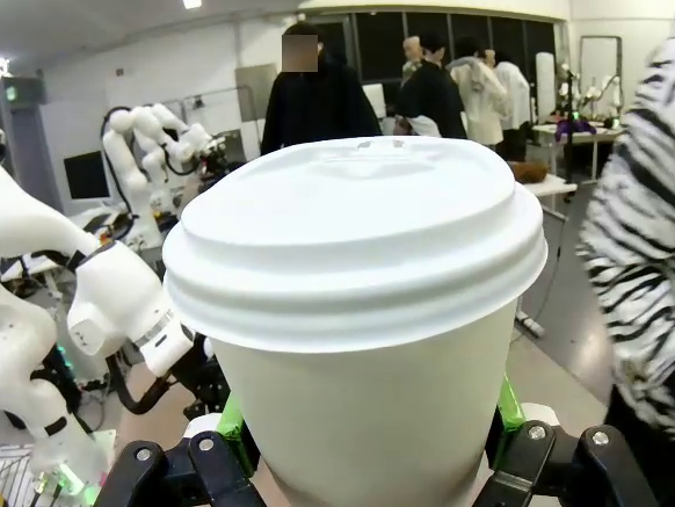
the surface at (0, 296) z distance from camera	0.6 m.
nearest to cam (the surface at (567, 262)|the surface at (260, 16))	The surface at (567, 262).
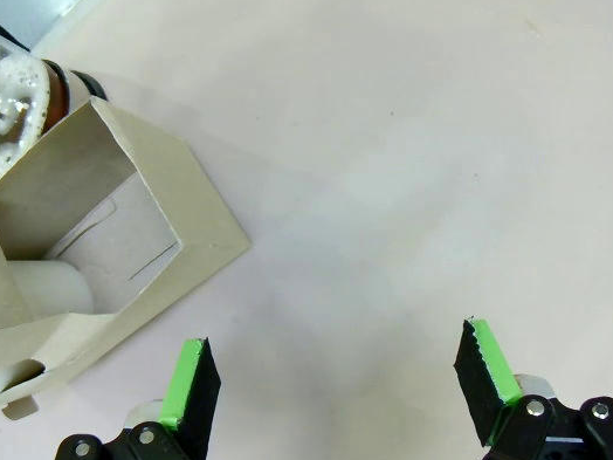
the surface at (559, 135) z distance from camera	0.2 m.
